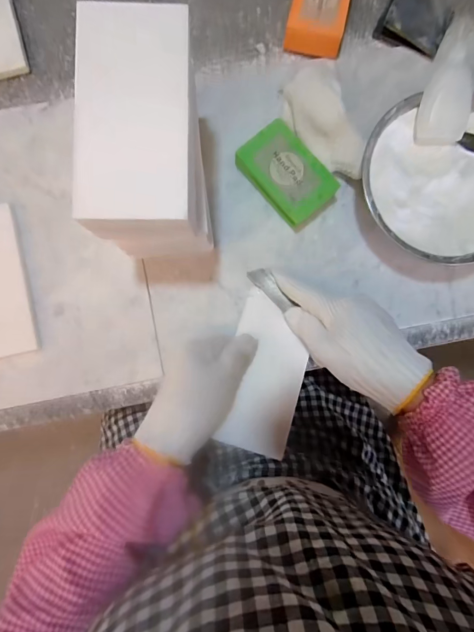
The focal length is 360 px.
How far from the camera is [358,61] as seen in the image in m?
0.385

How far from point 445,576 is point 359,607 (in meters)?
0.061

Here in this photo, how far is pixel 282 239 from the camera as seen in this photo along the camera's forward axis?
374mm

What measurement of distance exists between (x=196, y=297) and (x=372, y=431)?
0.875ft

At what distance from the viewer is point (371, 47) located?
39.2 cm

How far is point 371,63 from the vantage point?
1.257 feet

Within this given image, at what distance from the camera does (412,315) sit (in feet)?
1.241

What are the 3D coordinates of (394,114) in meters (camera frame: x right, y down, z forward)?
(0.150, -0.192, 0.332)

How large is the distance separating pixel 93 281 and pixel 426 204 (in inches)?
13.24

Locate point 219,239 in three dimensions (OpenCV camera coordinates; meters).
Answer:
(-0.018, -0.080, 0.375)

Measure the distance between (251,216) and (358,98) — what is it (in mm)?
179

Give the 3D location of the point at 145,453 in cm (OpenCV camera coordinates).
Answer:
(-6.8, 10.2, 27.5)

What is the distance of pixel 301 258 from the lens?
37.4 centimetres

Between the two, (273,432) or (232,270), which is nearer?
(273,432)

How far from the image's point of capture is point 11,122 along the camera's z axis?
377mm

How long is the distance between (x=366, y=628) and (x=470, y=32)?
56.1 centimetres

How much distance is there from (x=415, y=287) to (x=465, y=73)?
20.2 cm

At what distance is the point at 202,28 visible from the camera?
396mm

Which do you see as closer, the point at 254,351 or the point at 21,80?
the point at 254,351

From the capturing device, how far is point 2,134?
1.240 ft

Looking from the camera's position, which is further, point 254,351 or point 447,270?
point 447,270
